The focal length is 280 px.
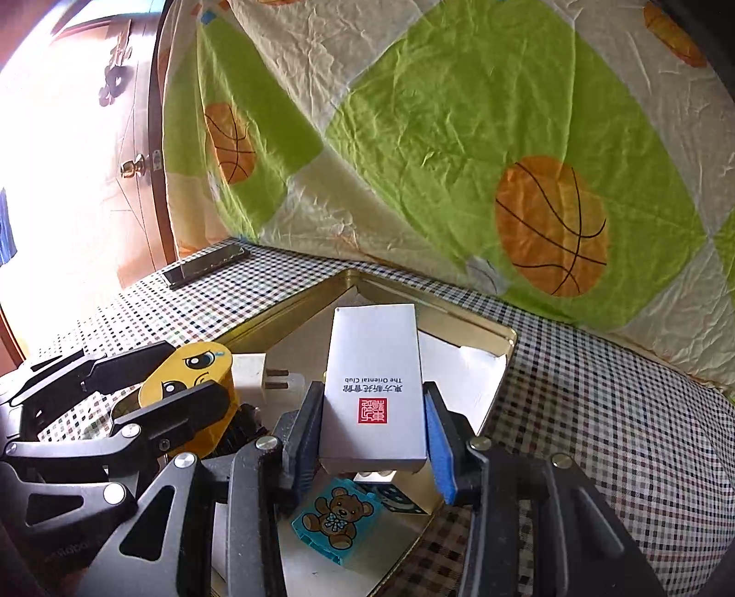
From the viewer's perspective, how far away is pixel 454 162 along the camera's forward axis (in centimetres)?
27.3

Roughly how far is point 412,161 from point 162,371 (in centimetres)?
31.8

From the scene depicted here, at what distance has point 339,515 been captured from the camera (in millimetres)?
114

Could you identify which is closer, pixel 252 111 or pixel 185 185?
pixel 252 111

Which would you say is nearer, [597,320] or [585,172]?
[585,172]

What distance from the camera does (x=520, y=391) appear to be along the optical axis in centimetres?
23.6

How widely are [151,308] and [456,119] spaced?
457mm

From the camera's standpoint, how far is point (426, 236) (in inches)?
13.97

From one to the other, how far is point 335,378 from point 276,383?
0.08 m

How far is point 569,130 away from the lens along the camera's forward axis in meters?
0.19

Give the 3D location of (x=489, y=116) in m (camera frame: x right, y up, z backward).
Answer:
(0.126, 0.212, -0.225)

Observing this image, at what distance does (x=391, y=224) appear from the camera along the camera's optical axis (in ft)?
1.22

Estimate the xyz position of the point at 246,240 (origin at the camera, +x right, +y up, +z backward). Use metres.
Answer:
(-0.237, 0.143, -0.489)

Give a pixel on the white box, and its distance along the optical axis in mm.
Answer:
(375, 391), 108 mm

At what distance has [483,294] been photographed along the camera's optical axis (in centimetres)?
37.4

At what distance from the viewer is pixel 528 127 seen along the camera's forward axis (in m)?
0.21

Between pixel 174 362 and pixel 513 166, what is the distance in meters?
0.34
